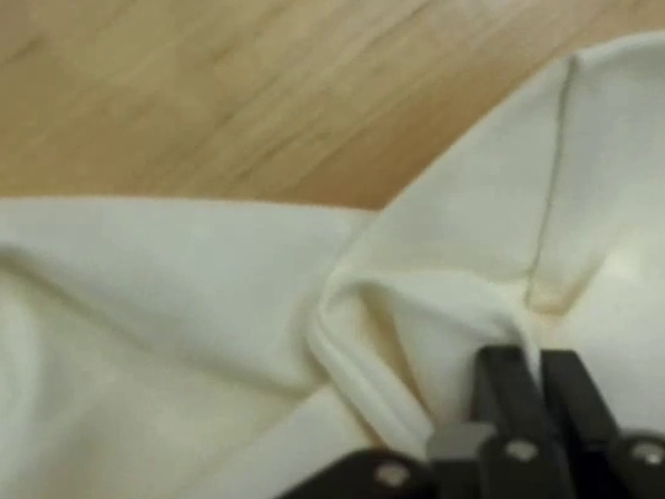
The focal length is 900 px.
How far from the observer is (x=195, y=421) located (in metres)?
0.17

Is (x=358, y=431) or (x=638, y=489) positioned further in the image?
(x=358, y=431)

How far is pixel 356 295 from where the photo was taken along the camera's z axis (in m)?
0.17

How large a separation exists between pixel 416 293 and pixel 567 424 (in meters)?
0.04

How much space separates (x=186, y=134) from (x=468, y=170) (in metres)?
0.05

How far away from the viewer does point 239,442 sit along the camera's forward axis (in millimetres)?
170

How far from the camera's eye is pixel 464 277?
0.17 metres

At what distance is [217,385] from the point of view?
0.17m

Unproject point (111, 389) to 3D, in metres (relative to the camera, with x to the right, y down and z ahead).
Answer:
(-0.040, 0.026, 0.165)

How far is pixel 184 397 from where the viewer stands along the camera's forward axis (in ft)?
0.55

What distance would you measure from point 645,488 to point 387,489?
34 millimetres

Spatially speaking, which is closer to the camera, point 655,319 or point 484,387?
point 484,387

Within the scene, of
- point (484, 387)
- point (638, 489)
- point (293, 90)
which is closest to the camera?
point (638, 489)

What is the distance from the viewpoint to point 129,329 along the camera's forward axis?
164 millimetres

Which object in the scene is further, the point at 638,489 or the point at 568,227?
the point at 568,227

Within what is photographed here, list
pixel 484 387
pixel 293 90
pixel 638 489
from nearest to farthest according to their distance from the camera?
pixel 638 489 < pixel 484 387 < pixel 293 90

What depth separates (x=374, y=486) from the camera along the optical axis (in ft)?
0.37

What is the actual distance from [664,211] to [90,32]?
11.7 cm

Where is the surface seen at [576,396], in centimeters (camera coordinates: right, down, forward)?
(4.0, 2.4, 14.4)

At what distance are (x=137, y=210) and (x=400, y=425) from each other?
6.2cm

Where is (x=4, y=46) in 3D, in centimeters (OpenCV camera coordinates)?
(-5.7, -3.5, 16.4)

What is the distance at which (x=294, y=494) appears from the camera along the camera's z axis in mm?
112

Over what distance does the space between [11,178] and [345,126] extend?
0.205 feet
